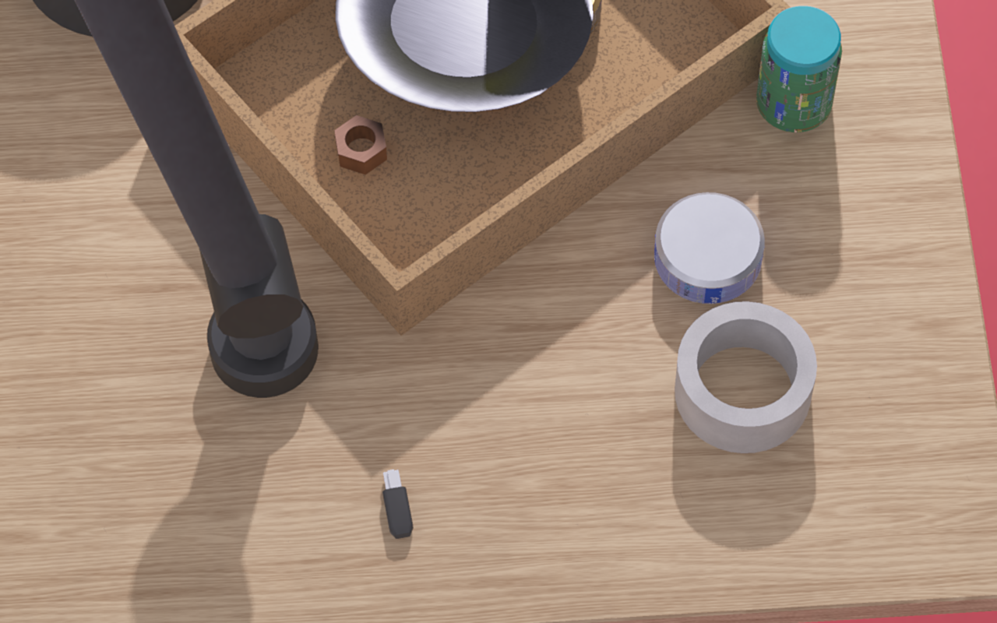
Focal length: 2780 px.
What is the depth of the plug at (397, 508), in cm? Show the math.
Real span: about 5.3 cm
Edge pixels: (390, 470), (403, 537)
Span in the image = sqrt((403 - 390)^2 + (537 - 470)^2) = 68 px
Depth = focal length * real span / span in the image = 2780 * 5.3 / 68 = 216.7 cm
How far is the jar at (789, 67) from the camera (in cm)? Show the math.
Real span: about 6.0 cm
Edge pixels: (761, 63), (837, 74)
Span in the image = sqrt((837 - 761)^2 + (74 - 63)^2) = 77 px
Depth = focal length * real span / span in the image = 2780 * 6.0 / 77 = 216.6 cm
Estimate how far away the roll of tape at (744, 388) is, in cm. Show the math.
Real span: about 11.5 cm
Edge pixels: (737, 451), (754, 302)
Span in the image = sqrt((754 - 737)^2 + (451 - 302)^2) = 150 px
Depth = focal length * real span / span in the image = 2780 * 11.5 / 150 = 213.1 cm
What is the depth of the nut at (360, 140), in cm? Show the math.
Real span: about 4.9 cm
Edge pixels: (356, 115), (366, 174)
Span in the image = sqrt((366 - 356)^2 + (174 - 115)^2) = 60 px
Depth = focal length * real span / span in the image = 2780 * 4.9 / 60 = 227.0 cm
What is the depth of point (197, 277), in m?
2.189
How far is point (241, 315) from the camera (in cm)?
202.4
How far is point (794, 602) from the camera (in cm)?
205.7
